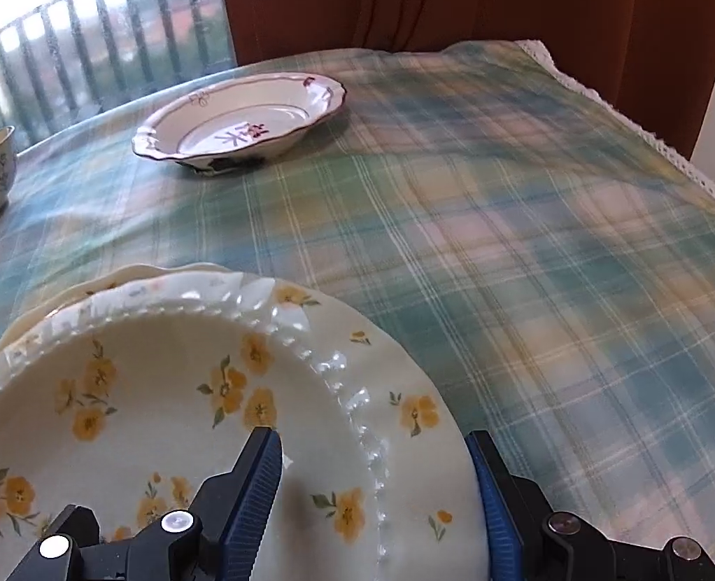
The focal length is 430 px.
How far is the point at column 53, row 221 from where the picture was taken?
A: 0.187 metres
B: 0.080 metres
C: 0.122 metres
D: 0.286 metres
D
How far away from the viewer does the point at column 667, row 271 sit?
A: 0.210 metres
B: 0.149 metres
A
Compared with the point at column 597, row 341, is the point at column 689, row 204 farther from the camera?
A: Yes
B: No
A
What is the distance between the camera and the point at column 425, row 264?
A: 0.217 metres
B: 0.307 metres
A
Nearer to camera: the point at column 487, row 348, or the point at column 308, row 251?
A: the point at column 308, row 251
B: the point at column 487, row 348
B
